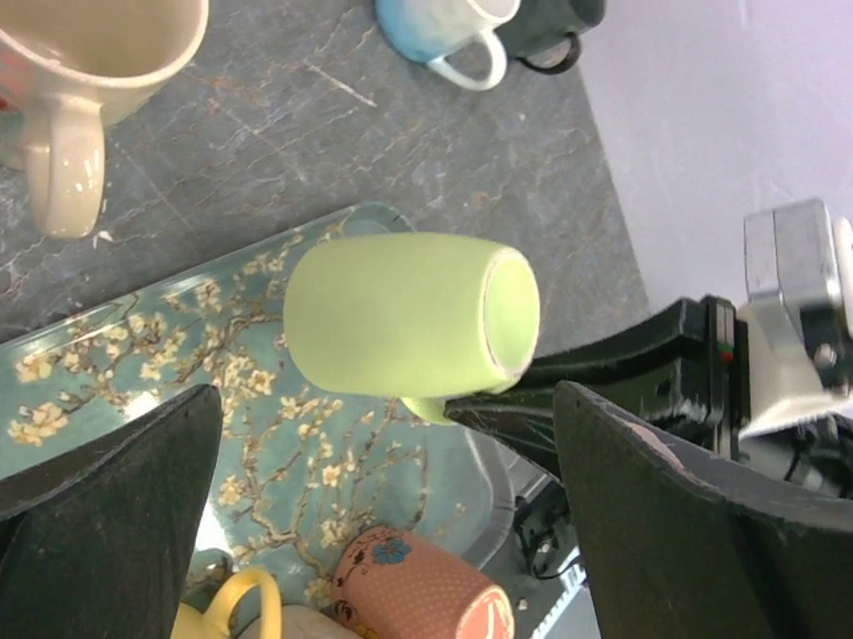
Would panning the wrist camera slightly left bring the handle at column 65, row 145 nearer the image centre?
a. no
b. yes

b. yes

If I tell someone to run a cable straight from the camera to one object, which needs more cable, the coral-pink mug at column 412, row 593 or the handle?
a. the handle
b. the coral-pink mug

b. the coral-pink mug

After releasing the handle, which way in the camera image should the wrist move to get to the coral-pink mug, right or left?
a. left
b. right

b. right

If the photo were flipped upside down, which of the coral-pink mug or the handle would end up nearer the top edge?
a. the handle
b. the coral-pink mug

b. the coral-pink mug

For an observer way out past the handle and the coral-pink mug, facing the camera, which would be the background object, the handle or the coral-pink mug?
a. the handle
b. the coral-pink mug

a. the handle

